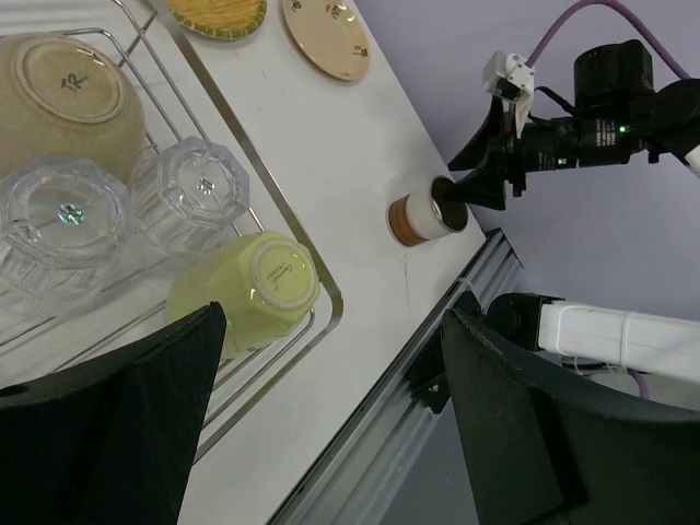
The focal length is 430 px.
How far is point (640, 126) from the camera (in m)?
0.403
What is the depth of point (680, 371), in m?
0.386
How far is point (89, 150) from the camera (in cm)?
27.9
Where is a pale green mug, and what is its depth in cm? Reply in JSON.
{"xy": [256, 284], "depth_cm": 26.7}
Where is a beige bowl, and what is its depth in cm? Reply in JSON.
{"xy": [67, 104], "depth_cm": 26.8}
